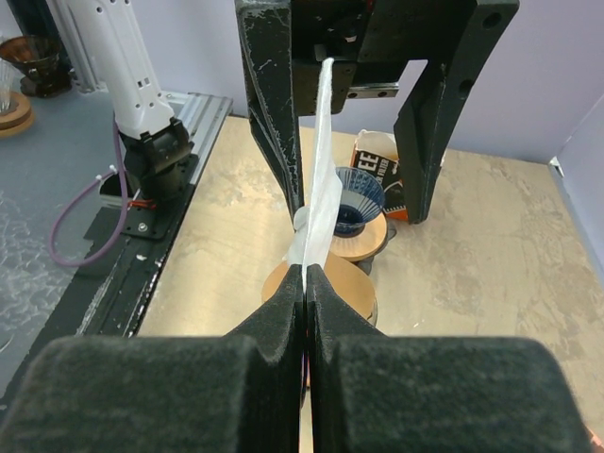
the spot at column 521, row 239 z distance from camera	65.6 centimetres
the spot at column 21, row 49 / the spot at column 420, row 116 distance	86.6 centimetres
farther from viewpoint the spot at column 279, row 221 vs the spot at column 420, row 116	The spot at column 279, row 221
